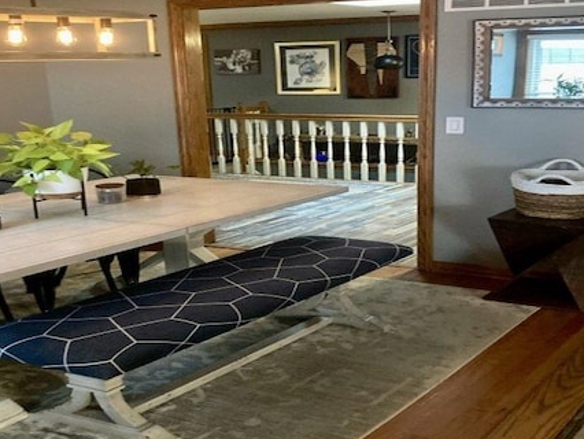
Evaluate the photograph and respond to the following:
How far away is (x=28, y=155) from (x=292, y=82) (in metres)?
8.16

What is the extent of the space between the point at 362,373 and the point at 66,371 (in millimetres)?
1341

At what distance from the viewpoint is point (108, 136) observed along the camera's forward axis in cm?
539

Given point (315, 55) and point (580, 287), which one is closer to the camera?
point (580, 287)

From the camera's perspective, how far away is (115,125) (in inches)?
210

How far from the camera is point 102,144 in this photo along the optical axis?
3222 millimetres

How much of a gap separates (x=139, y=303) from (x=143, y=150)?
278 cm

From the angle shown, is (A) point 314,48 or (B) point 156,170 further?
(A) point 314,48

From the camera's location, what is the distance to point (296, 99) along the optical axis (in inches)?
434

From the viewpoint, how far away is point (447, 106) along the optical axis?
4.35 meters

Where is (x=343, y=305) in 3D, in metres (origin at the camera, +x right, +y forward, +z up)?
(0.27, 3.68, -0.45)

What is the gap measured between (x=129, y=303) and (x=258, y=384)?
692 millimetres

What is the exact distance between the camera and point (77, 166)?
312 cm

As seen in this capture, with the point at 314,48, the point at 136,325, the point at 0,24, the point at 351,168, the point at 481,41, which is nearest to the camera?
the point at 136,325

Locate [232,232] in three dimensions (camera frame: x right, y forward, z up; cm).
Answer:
(-51, 588, -11)

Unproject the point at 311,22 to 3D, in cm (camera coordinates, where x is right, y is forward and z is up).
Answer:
(30, 1026, 295)

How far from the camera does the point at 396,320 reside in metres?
3.75

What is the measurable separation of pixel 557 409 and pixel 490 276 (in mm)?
1751

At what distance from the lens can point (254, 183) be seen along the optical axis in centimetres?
406

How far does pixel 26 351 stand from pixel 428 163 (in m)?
2.89

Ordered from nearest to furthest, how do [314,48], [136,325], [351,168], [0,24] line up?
[136,325] → [0,24] → [351,168] → [314,48]

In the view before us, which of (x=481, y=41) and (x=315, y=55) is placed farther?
(x=315, y=55)

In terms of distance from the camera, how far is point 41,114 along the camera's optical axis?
5.40m
